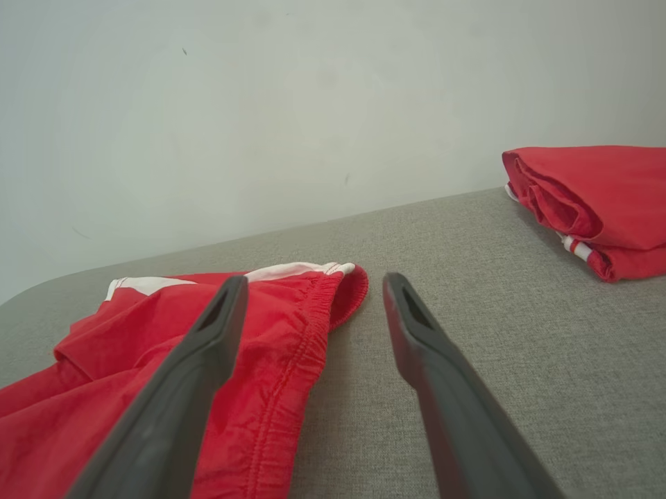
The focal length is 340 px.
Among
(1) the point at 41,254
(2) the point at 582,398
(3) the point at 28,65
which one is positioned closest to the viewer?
(2) the point at 582,398

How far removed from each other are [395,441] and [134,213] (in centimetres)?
63.7

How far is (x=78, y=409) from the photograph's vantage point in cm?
18.1

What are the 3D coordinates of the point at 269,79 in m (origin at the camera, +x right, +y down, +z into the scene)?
(-0.091, -0.245, 0.483)

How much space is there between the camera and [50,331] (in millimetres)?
352

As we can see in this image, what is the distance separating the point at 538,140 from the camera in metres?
0.478

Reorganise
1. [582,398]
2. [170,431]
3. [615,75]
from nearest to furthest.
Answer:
[170,431] → [582,398] → [615,75]

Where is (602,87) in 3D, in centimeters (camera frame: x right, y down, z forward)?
(34.9, -21.0, 43.2)

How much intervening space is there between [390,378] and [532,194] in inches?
7.50

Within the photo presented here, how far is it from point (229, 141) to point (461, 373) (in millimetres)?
541

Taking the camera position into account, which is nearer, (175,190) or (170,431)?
(170,431)

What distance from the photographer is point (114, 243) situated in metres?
0.674

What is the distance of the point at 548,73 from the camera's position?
433 mm

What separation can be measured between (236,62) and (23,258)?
68.2 centimetres

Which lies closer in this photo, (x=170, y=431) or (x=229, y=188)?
(x=170, y=431)

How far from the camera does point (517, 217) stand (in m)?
0.305

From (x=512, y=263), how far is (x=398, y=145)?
0.308 metres

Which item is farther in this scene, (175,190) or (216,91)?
(175,190)

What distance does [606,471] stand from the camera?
0.135 metres

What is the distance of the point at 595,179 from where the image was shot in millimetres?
247

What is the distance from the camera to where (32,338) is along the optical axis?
0.350m

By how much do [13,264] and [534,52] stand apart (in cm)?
108.5

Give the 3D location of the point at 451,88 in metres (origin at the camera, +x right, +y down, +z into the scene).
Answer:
(0.161, -0.219, 0.460)
